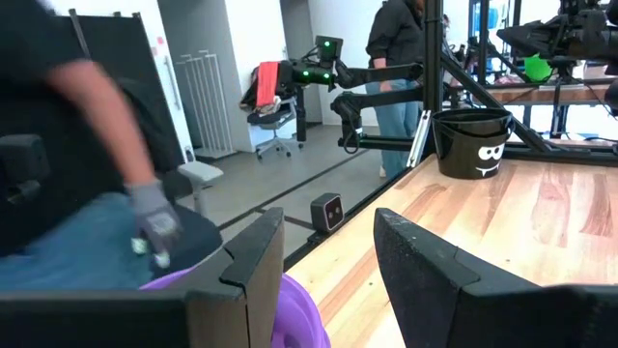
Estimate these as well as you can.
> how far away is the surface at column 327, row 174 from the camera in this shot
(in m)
3.336 m
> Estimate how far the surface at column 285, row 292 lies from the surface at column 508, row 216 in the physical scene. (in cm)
40.2 cm
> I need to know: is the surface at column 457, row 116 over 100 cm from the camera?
no
